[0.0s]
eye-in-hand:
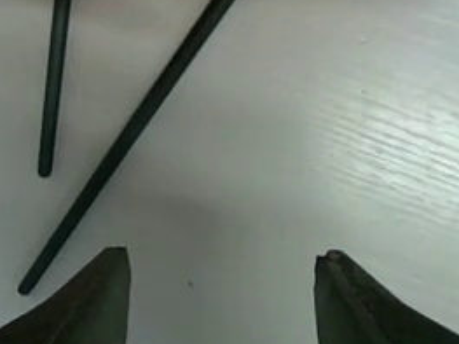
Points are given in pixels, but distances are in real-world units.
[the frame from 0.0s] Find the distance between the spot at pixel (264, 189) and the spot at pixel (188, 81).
About 1.6 inches
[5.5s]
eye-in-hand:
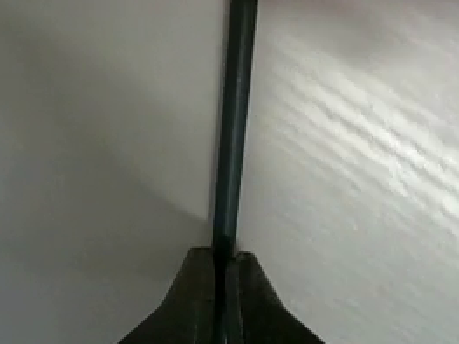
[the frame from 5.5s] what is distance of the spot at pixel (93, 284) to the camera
About 6.0 inches
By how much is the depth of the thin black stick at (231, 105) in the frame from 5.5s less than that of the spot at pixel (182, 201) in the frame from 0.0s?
2.8 inches
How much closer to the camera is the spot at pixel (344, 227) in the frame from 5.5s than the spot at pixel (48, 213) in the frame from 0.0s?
2.8 inches
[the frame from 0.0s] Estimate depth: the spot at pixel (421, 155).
About 8.3 inches
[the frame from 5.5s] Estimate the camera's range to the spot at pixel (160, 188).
About 5.9 inches
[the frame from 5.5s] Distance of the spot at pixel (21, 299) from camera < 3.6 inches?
No
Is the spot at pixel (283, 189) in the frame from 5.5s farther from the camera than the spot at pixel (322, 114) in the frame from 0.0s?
No
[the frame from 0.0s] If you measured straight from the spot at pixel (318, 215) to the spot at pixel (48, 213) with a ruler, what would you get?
About 3.4 inches
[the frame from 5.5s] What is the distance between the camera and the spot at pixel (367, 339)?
About 6.1 inches
